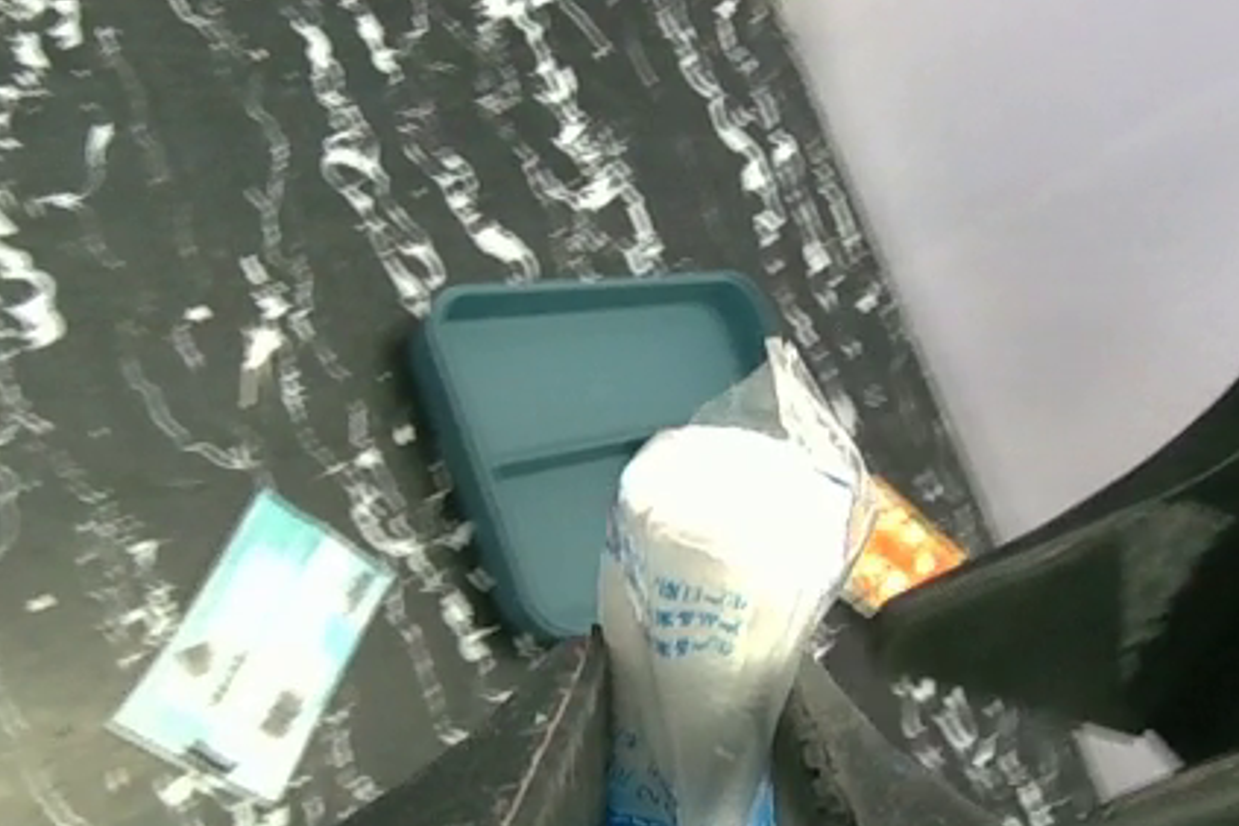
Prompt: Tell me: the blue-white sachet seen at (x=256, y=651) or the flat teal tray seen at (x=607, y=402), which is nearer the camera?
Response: the blue-white sachet

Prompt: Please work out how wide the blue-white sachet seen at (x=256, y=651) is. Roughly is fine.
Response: about 6 cm

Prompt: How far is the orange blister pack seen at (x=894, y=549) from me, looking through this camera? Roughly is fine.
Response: about 66 cm

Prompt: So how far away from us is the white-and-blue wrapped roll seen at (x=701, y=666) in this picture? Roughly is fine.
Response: about 13 cm

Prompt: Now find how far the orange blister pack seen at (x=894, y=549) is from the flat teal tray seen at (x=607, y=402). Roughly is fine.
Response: about 20 cm

